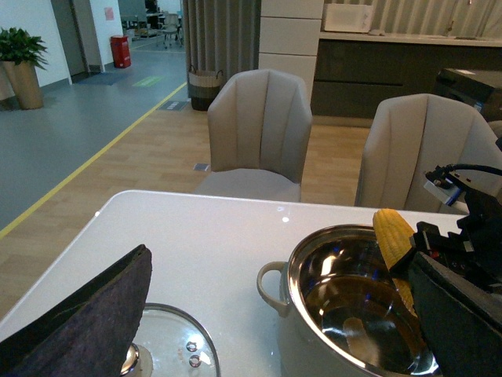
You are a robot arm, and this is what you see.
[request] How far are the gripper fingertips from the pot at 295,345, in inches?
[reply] approximately 12.5in
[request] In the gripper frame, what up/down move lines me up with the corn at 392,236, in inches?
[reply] 5.9in down
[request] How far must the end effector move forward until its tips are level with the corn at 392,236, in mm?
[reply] approximately 205mm
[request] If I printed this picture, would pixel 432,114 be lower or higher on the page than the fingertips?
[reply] higher
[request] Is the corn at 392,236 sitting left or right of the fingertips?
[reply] right
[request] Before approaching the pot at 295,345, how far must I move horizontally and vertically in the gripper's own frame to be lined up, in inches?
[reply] 1.8in right and 10.8in down
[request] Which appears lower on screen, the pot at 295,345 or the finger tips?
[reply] the pot at 295,345
